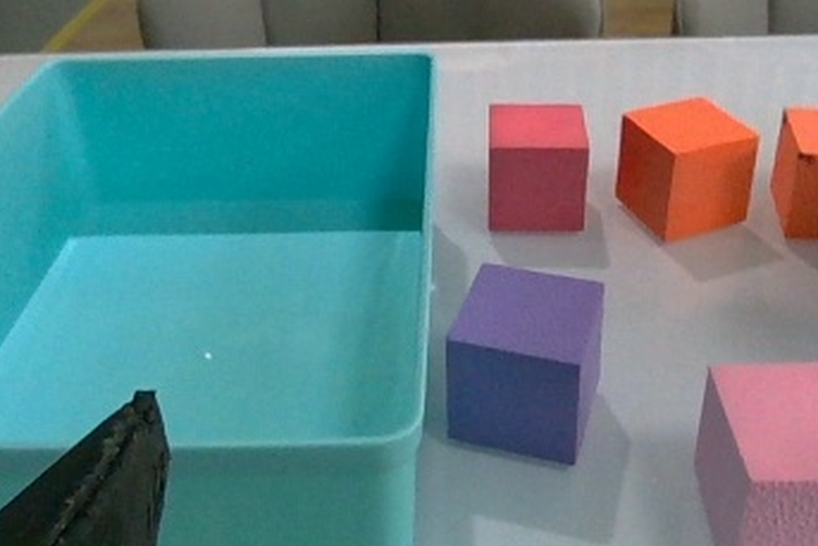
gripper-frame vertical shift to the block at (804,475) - down 18.7 centimetres
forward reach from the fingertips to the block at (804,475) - 16.1 centimetres
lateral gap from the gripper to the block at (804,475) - right 12.0 centimetres
